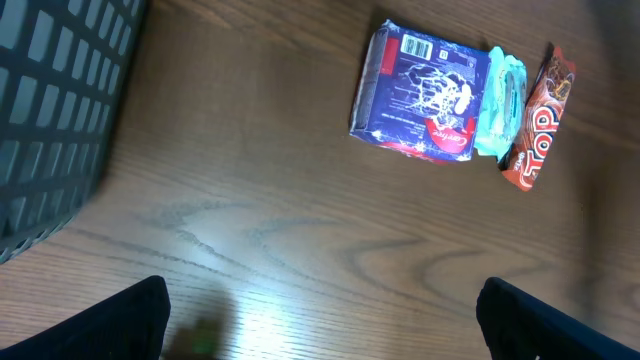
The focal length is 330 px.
Which side of the gripper, from the camera's view, would a correct description put the red snack packet at 523,160 on, right or left? right
Reading the photo as a north-up map, which of the green packet at 505,89 or the red snack packet at 523,160 would you reach first when walking in from its northern edge? the green packet
For the longest reach from an image edge to the red snack packet at 523,160, should the arm enter from the left or right edge? left
